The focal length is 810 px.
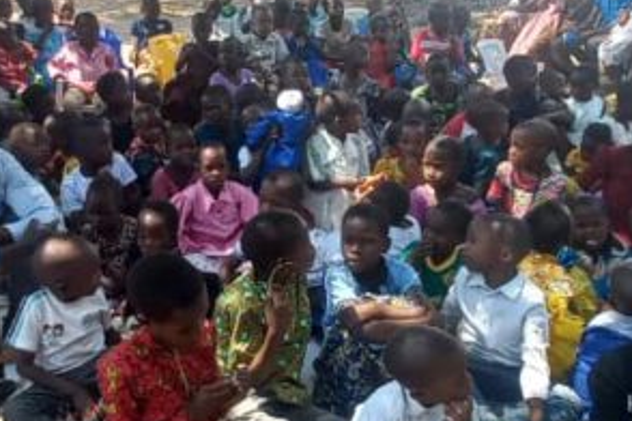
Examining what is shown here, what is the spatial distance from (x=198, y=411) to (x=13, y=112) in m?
3.24

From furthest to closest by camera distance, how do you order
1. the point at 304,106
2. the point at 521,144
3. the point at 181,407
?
the point at 304,106 → the point at 521,144 → the point at 181,407

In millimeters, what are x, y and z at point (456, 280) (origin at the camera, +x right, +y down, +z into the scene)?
(505, 254, 3066)

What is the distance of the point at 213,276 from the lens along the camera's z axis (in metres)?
3.54

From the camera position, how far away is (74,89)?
5597mm

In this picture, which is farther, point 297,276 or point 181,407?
point 297,276

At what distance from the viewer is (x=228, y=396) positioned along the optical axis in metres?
2.14

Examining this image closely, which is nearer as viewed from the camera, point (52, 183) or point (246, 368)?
point (246, 368)

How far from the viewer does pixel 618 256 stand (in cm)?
394

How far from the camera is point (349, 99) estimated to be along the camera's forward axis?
4673mm

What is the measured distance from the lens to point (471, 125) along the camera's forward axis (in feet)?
14.7

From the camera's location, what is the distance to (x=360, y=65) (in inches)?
225

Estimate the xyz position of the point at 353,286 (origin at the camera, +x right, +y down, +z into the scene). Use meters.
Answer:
(0.13, 0.27, 2.91)

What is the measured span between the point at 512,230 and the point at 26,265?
1770 millimetres

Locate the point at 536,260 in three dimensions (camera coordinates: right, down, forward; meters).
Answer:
(0.86, 0.20, 3.36)

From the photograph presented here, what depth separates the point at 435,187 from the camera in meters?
3.80

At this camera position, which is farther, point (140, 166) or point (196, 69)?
point (196, 69)

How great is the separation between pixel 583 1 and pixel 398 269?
5.93m

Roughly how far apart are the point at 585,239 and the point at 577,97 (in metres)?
1.83

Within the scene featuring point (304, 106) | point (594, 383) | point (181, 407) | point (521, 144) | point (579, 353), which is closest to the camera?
point (181, 407)

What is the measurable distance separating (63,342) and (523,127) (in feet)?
7.52

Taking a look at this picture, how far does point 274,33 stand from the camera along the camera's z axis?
6811 millimetres

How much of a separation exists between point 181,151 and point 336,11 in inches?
165
